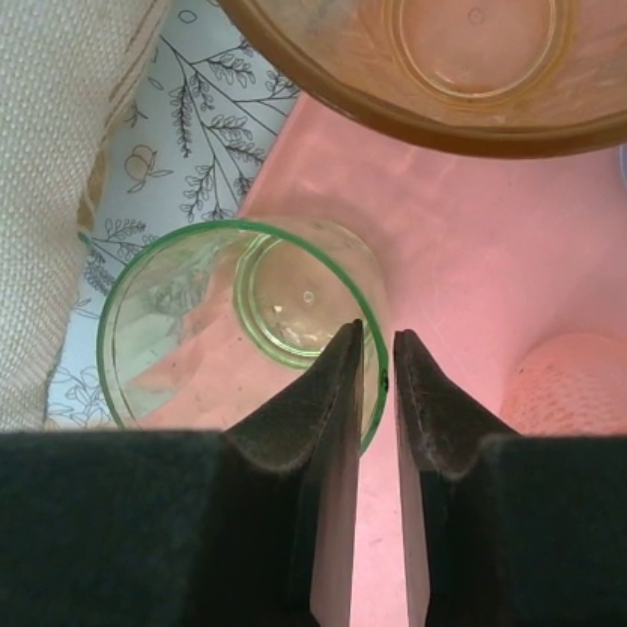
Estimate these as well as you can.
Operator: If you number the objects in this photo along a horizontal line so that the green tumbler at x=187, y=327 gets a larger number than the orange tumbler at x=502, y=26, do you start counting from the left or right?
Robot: right
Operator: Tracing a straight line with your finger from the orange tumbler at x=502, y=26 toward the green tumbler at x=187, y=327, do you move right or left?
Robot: left
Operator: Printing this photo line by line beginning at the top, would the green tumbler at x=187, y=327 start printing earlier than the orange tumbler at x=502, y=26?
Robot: no
